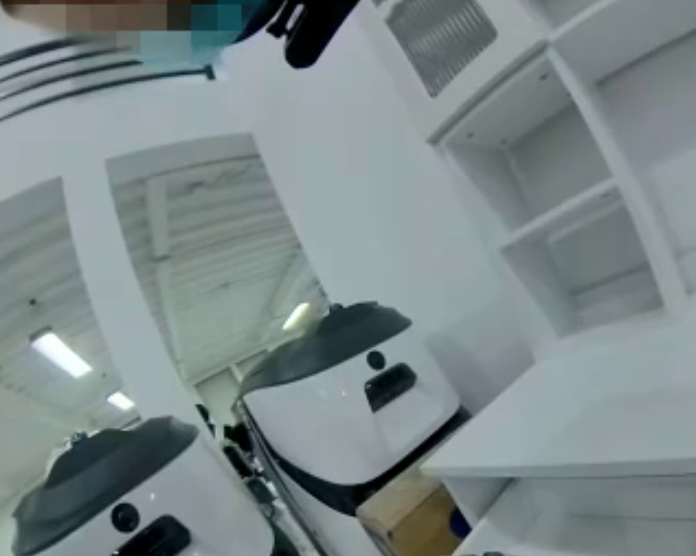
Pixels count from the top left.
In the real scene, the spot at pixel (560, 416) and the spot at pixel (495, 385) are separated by 773 millimetres, point to point.
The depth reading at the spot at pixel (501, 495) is 390 millimetres.
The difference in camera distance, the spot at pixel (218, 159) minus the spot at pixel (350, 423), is 1443 millimetres.
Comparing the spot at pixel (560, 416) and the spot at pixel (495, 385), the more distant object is the spot at pixel (495, 385).
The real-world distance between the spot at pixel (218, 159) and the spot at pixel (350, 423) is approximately 1969 millimetres.
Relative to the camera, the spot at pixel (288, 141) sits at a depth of 1804 millimetres.
